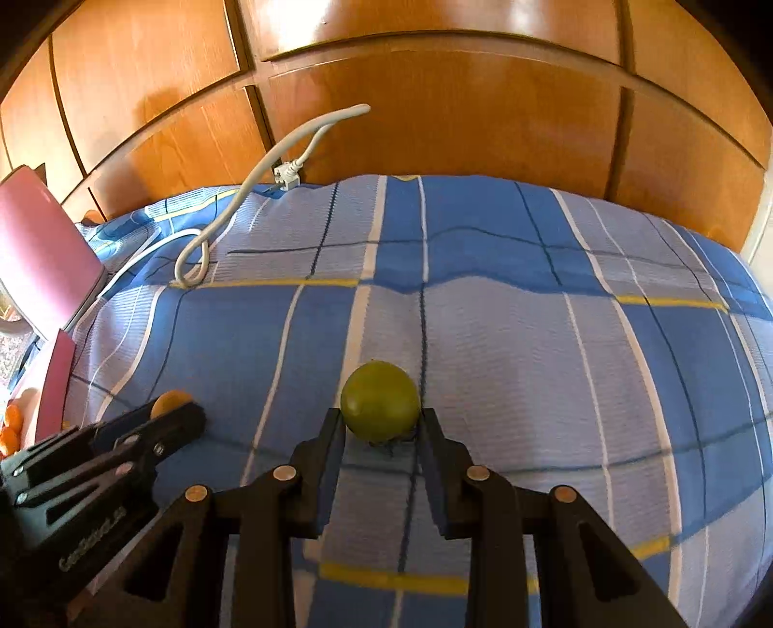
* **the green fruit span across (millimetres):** 30
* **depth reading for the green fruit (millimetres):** 108
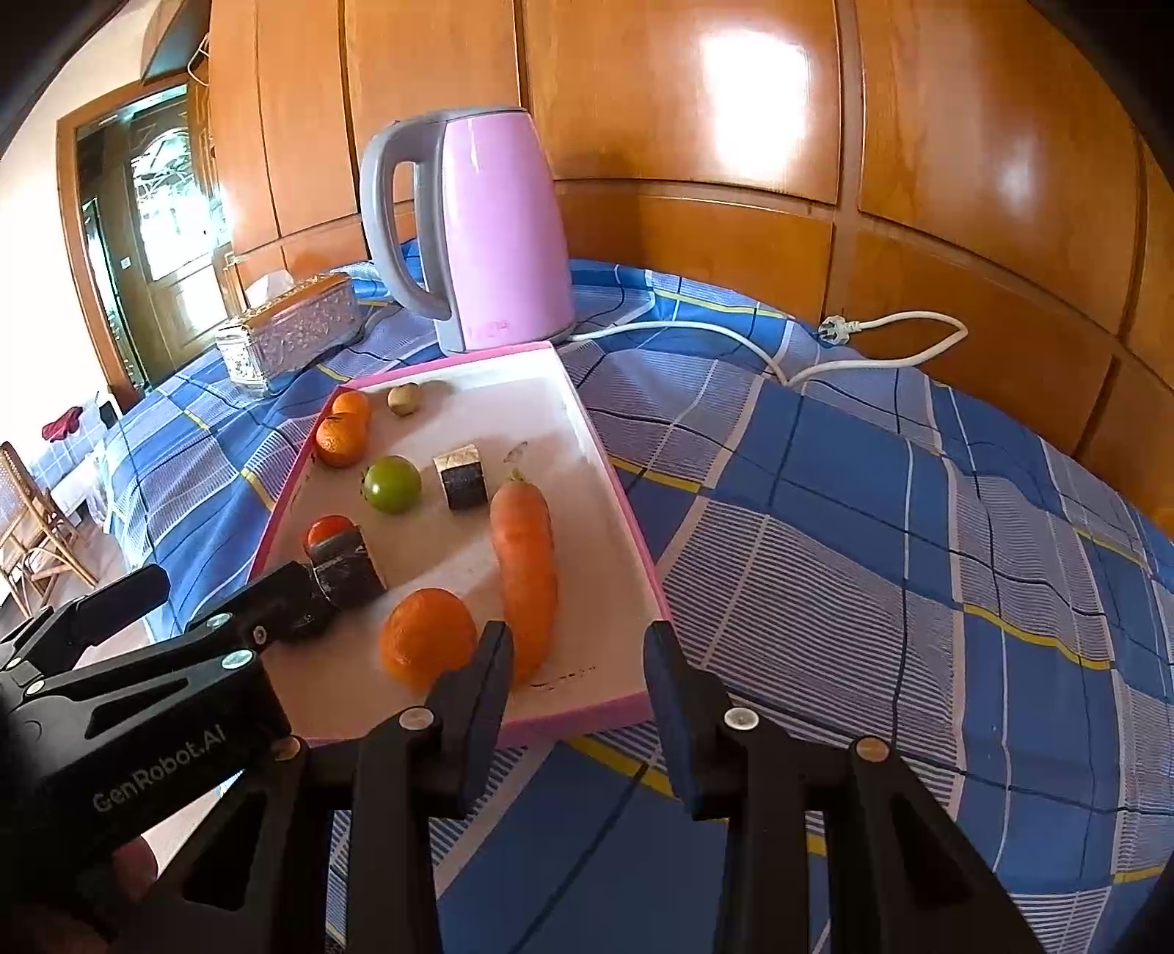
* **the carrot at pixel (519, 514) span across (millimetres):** 24
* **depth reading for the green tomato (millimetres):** 236
